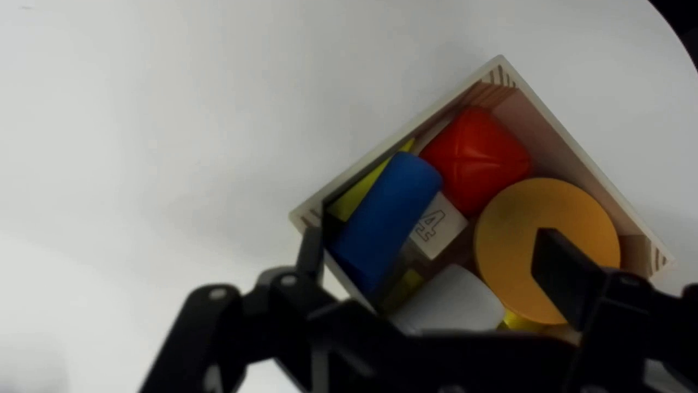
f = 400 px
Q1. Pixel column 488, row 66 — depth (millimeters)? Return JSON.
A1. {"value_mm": 210}

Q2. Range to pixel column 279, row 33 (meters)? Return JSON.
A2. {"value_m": 0.26}

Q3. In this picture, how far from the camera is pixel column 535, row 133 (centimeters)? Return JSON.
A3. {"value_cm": 21}

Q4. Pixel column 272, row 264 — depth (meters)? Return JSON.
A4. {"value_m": 0.25}

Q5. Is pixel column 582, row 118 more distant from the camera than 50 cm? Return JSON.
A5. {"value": false}

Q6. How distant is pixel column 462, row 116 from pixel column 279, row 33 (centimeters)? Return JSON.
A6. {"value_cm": 13}

